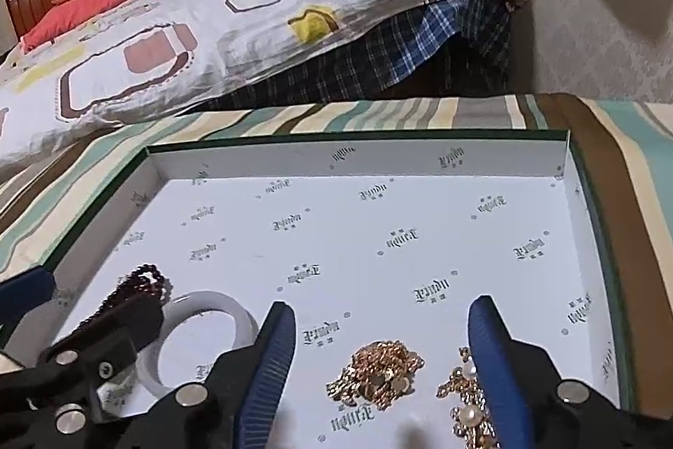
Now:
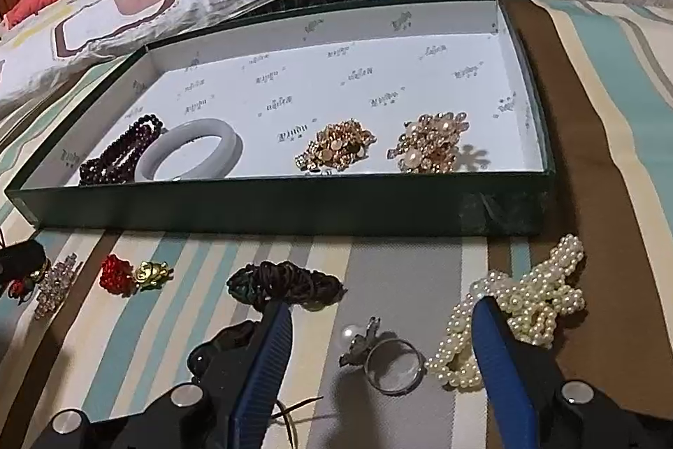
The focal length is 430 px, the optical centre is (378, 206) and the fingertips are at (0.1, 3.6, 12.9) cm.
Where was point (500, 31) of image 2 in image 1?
[568, 179]
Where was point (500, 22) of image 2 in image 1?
[568, 169]
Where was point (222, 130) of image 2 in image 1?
[236, 312]
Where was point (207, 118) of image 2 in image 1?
[217, 289]
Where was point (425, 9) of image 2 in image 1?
[482, 146]
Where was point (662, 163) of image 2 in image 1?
out of view
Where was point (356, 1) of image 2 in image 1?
[397, 130]
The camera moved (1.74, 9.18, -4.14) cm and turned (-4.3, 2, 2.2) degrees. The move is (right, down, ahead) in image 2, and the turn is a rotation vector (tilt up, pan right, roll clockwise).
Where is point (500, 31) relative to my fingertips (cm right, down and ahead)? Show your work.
Same point in image 1: (568, 179)
Lens distortion: too large to triangulate
Depth by eye ≈ 28.7 cm
Right of the camera ≈ 9.0 cm
Down from the camera ≈ -12.8 cm
From the fingertips = (right, down, depth) − fingertips = (9.0, -12.8, 28.7) − (0.1, 3.6, 12.9) = (8.9, -16.4, 15.8) cm
Between the fingers? no
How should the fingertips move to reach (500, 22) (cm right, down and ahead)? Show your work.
Same point in image 1: (568, 169)
Lens distortion: too large to triangulate
Depth by eye ≈ 28.7 cm
Right of the camera ≈ 9.0 cm
Down from the camera ≈ -13.5 cm
From the fingertips = (right, down, depth) − fingertips = (9.0, -13.5, 28.7) − (0.1, 3.6, 12.9) = (8.9, -17.1, 15.8) cm
Between the fingers? no
